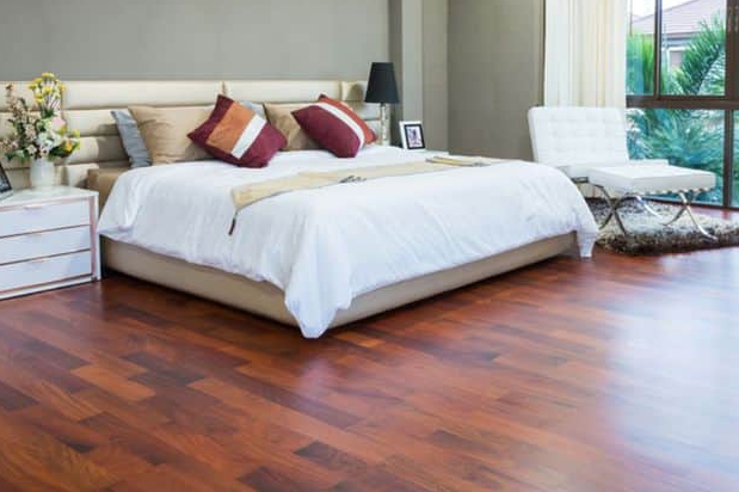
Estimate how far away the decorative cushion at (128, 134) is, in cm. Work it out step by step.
Edges: (120, 108), (142, 167)
True span ≈ 35.3 cm
Apparent span = √((142 − 120)² + (167 − 108)²) = 63 px
Focal length ≈ 760 px
Distance = focal length × true span ÷ apparent span = 760 × 35.3 ÷ 63 = 425.8 cm
